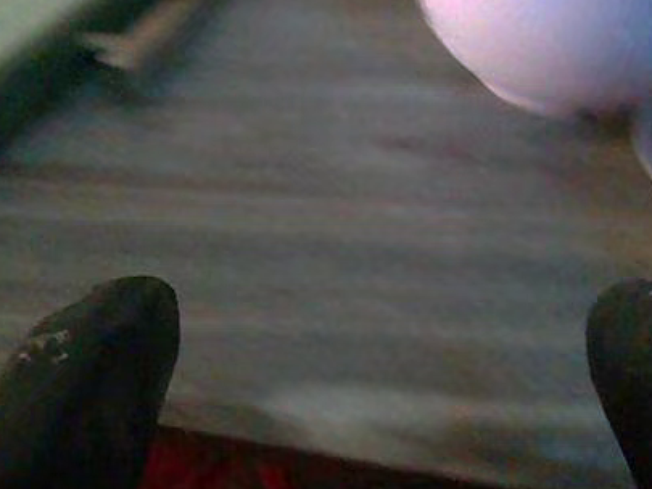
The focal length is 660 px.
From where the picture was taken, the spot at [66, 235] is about 20.0 cm away.
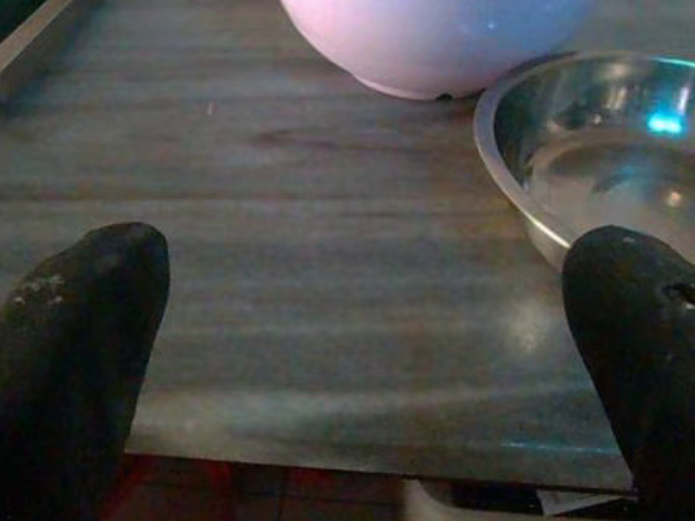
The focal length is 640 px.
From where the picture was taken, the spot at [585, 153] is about 23.1 cm away.
